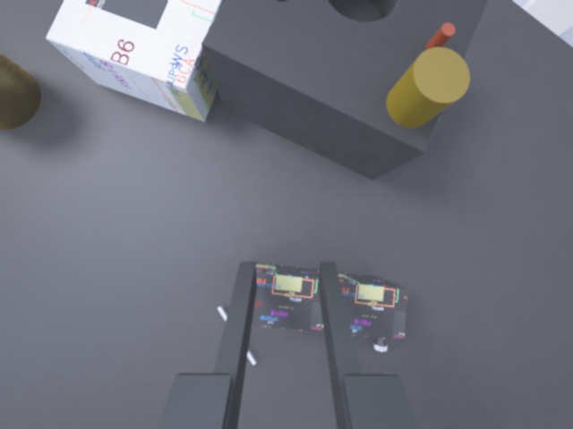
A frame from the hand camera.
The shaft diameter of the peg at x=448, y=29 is 0.7 centimeters.
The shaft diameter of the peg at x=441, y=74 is 2.7 centimeters.
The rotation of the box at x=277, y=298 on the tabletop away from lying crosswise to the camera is 7 deg.
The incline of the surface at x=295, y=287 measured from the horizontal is 0 deg.
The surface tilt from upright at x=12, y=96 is 1 deg.
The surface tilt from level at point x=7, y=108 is 89 deg.
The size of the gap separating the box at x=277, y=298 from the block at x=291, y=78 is 7.9 centimeters.
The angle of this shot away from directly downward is 6 deg.
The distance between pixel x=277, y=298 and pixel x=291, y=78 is 12.7 centimeters.
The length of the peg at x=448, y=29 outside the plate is 1.4 centimeters.
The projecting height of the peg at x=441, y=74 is 2.7 centimeters.
